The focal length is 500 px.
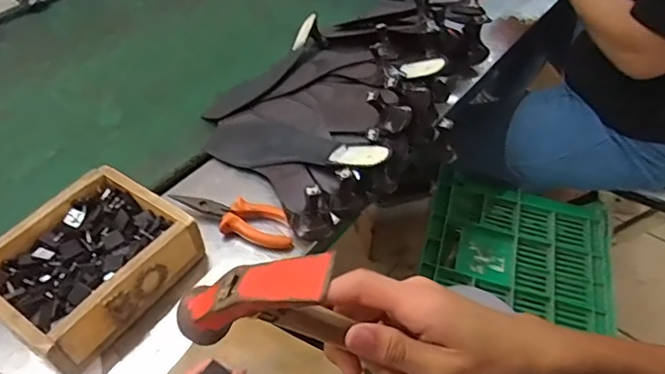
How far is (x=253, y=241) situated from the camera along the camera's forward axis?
1.860 ft

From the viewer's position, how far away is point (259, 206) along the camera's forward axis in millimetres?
586

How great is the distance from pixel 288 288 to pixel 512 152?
2.476ft

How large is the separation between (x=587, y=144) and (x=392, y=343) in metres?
0.710

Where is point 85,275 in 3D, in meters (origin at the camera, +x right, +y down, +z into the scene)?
(-0.252, 0.090, 0.507)

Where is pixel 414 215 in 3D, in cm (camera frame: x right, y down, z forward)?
(22.8, 7.8, 137.9)

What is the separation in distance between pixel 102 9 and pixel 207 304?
87.4 centimetres

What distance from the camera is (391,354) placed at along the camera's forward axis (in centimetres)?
28.6

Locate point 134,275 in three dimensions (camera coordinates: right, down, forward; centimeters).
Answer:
(-18.9, 8.4, 47.6)

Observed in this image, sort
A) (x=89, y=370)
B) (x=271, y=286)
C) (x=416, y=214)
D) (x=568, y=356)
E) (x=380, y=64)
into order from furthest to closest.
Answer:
(x=416, y=214), (x=380, y=64), (x=89, y=370), (x=568, y=356), (x=271, y=286)

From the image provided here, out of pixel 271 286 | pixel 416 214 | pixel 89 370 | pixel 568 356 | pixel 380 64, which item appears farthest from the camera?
pixel 416 214

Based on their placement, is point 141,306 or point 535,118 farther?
point 535,118

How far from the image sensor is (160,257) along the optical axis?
498 millimetres

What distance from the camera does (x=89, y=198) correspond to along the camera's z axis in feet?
1.817

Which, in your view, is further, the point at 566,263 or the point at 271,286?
the point at 566,263

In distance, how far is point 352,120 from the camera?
0.660m

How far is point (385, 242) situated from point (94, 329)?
1.069m

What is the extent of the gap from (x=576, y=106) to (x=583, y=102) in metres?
0.035

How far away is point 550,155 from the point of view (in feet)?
2.887

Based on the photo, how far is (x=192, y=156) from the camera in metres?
0.685

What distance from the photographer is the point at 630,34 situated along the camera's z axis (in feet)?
2.234

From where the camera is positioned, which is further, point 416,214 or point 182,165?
point 416,214

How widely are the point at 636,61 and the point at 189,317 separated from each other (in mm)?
699
